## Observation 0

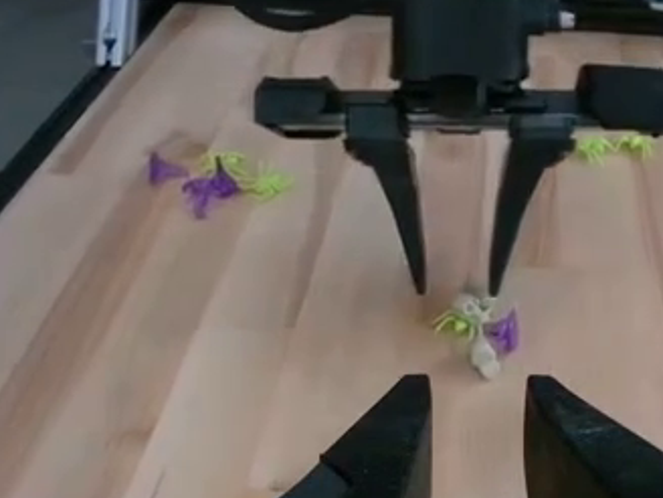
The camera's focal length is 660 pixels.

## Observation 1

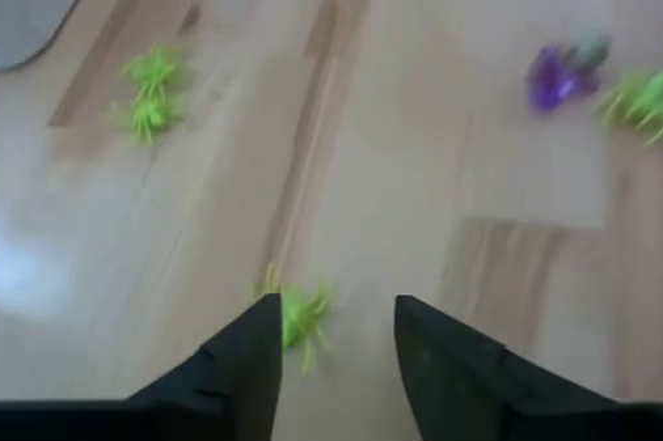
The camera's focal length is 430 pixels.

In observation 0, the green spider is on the right.
